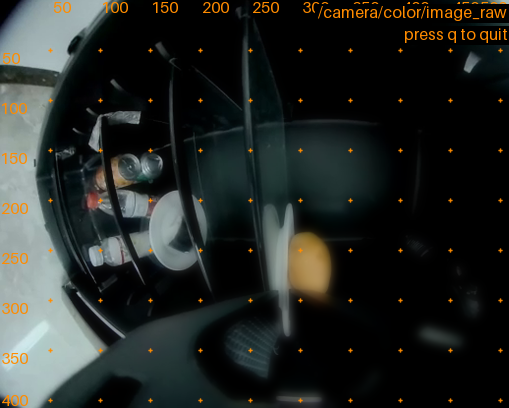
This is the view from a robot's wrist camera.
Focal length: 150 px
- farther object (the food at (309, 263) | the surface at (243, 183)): surface at (243, 183)
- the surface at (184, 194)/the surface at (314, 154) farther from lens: surface at (314, 154)
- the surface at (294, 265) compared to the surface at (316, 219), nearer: surface at (294, 265)
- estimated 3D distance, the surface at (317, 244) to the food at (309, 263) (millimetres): 25
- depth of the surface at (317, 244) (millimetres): 166
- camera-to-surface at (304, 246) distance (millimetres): 167
